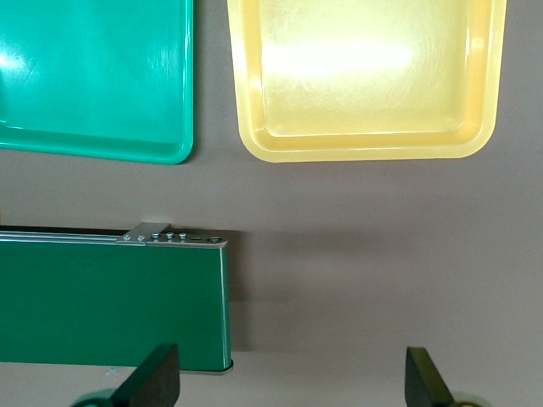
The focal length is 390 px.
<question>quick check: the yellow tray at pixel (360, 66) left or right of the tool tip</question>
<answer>right</answer>
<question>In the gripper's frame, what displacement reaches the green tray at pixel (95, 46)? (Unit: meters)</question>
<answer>0.228 to the left; 0.211 up; 0.274 forward</answer>
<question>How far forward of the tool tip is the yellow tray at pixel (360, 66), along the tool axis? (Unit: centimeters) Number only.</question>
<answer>26.7</answer>
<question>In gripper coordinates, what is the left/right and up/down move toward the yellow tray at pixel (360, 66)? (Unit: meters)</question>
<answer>0.054 to the right; 0.188 up</answer>
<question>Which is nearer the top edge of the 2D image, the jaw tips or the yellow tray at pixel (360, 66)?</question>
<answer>the yellow tray at pixel (360, 66)</answer>
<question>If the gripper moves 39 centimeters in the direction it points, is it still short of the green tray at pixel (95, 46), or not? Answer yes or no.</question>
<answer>no</answer>
